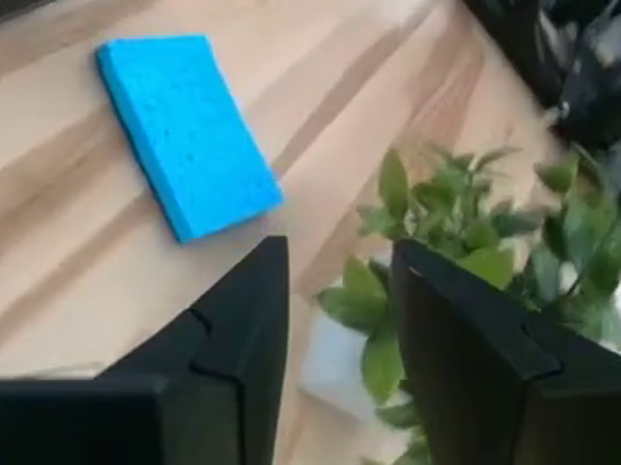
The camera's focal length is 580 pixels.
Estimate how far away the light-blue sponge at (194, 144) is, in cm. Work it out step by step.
Real span ≈ 11.3 cm
Endpoints: (143, 39), (233, 224)
Span in the image = sqrt((233 - 143)^2 + (224 - 39)^2) = 206 px
Depth = focal length * real span / span in the image = 580 * 11.3 / 206 = 31.8 cm
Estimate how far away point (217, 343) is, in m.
0.066
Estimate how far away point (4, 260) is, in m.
0.250
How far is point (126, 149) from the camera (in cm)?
30.7
